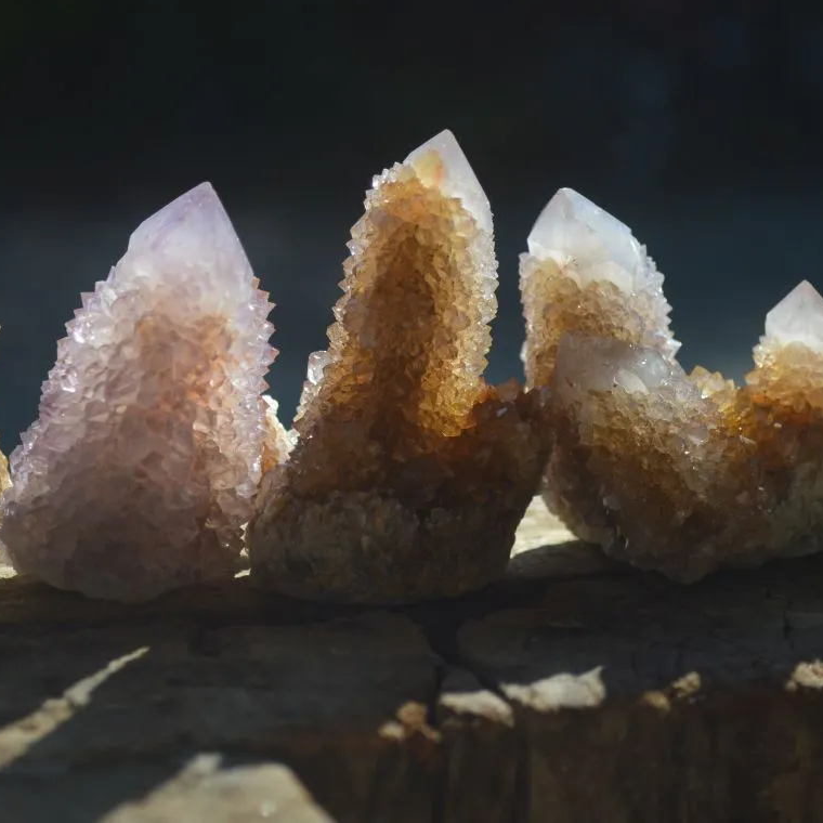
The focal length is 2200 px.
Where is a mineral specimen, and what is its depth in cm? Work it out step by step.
Pixel: (405, 408)
Opposite edges: (374, 599), (449, 138)
Size in pixels = sqrt((449 - 374)^2 + (599 - 138)^2) = 467 px
Actual size: about 5.6 cm
Distance from the camera = focal length * actual size / size in pixels = 2200 * 5.6 / 467 = 26.4 cm
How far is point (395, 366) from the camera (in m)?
0.263
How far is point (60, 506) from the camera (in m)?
0.258
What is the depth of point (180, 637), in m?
0.252
